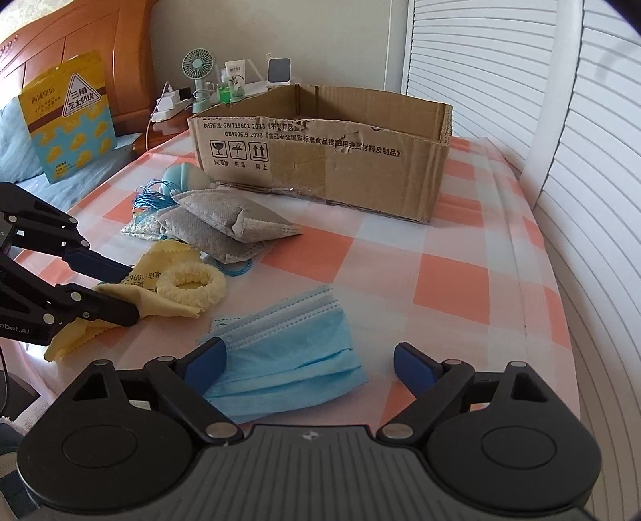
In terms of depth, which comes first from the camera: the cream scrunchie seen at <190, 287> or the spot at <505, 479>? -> The spot at <505, 479>
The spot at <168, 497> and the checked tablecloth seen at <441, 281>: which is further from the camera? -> The checked tablecloth seen at <441, 281>
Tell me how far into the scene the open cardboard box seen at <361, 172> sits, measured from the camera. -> 237 mm
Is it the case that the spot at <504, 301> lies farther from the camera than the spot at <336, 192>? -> No
